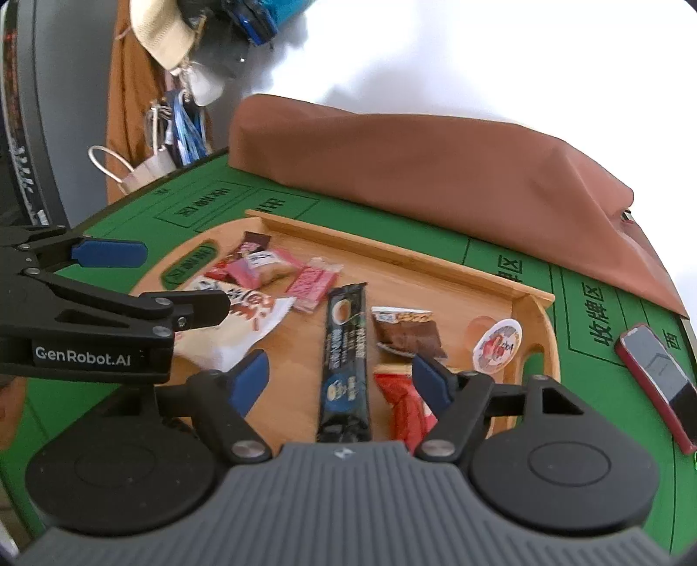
Camera-to-surface at [234, 133] range in inches? Just the number. 21.9
If you measured from the camera, how much farther would the surface at [363, 186] be than the surface at [337, 368] in inches? Just the number. 9.8
How far does the camera sit from the surface at [362, 298] in inches? Just the number. 11.3
Looking at this photo, what's the depth of the surface at [587, 246] in inches? Just the number. 13.9
How far from the camera would you say the surface at [553, 341] is in inches? Just the number. 8.6
For this image, determine the depth of the surface at [586, 370]. (in inches) Just the number. 9.5
